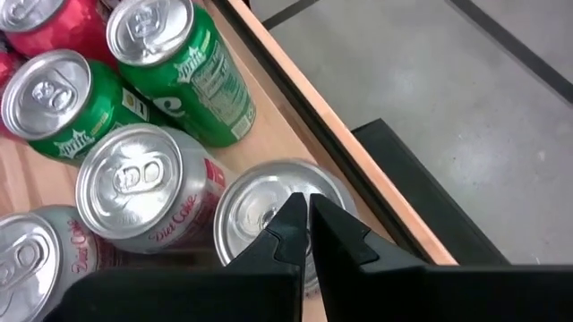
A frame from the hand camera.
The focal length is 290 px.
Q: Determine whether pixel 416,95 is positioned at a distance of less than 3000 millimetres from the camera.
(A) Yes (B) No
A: (A)
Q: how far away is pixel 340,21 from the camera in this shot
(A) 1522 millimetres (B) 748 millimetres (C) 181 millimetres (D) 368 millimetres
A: (A)
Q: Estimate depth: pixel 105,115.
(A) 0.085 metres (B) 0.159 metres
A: (B)
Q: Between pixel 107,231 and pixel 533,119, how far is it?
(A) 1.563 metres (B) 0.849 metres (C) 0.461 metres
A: (A)
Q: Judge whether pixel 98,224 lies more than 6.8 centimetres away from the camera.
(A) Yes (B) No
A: (A)
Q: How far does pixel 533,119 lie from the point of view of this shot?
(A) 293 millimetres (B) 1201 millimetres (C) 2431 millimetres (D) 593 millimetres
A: (B)
